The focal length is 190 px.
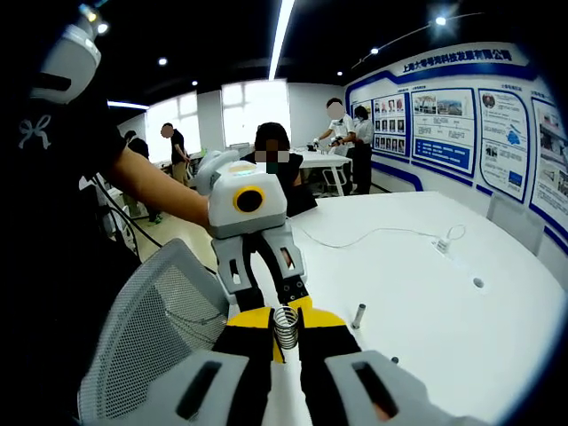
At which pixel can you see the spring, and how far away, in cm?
(284, 327), 10.2 cm

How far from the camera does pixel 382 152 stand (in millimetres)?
3134

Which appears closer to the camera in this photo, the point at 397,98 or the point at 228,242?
the point at 228,242

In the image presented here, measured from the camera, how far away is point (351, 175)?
8.727 ft

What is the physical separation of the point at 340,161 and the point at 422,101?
1.670m

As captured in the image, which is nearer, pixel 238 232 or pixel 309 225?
pixel 238 232

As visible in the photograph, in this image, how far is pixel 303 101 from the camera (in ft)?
13.418

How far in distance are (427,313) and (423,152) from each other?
2.746m

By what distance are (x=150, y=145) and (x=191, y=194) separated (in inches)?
219.67

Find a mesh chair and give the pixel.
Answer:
(151, 328)

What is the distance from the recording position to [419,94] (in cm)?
174.4

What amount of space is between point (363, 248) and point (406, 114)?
9.817 ft

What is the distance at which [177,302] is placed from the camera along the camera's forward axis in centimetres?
25.4

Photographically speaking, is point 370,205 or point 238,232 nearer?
point 238,232

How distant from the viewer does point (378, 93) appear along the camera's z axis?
2720 mm

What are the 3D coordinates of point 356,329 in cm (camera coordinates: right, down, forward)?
(11.8, 19.0, 26.4)

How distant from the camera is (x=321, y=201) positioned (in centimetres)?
82.1

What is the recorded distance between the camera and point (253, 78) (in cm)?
371.8

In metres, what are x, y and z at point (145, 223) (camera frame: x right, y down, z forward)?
(-2.583, 0.074, 2.672)
